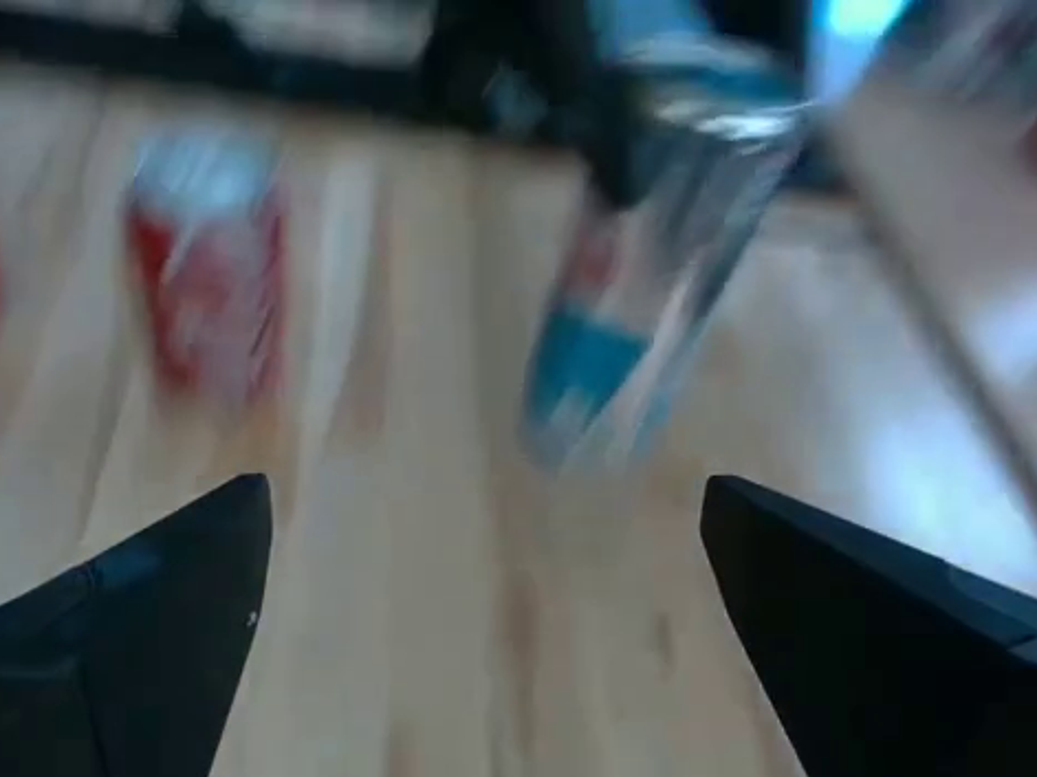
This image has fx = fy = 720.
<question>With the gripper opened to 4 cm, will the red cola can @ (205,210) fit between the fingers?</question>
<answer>no</answer>
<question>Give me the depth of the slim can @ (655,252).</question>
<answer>21.2 cm</answer>
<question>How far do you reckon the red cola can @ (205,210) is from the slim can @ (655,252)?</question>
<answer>15.9 cm</answer>
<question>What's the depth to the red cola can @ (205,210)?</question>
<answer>26.1 cm</answer>
